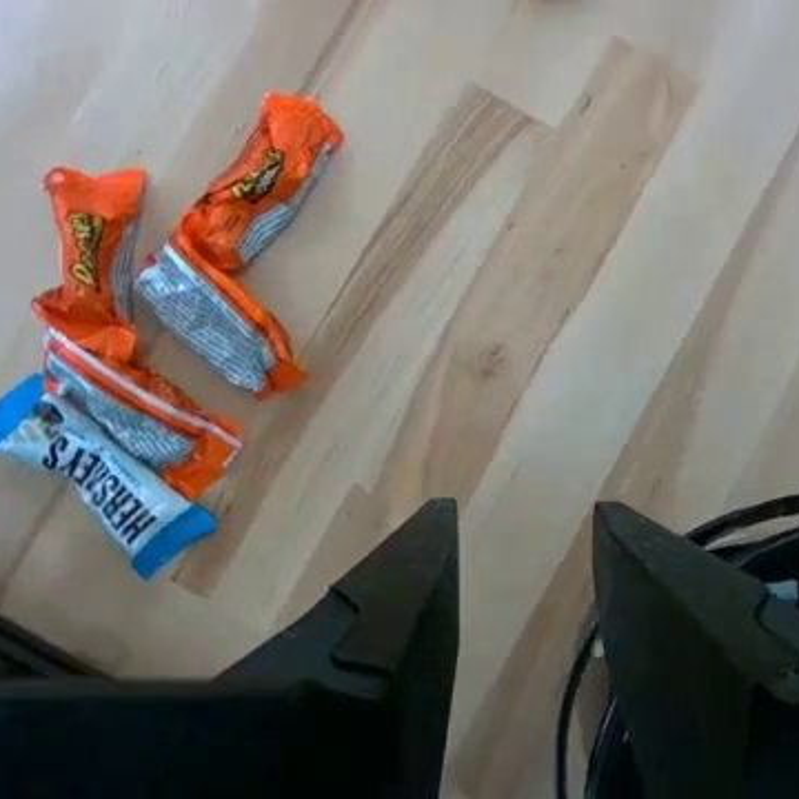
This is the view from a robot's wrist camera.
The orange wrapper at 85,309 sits 22.0 cm from the gripper's fingertips.
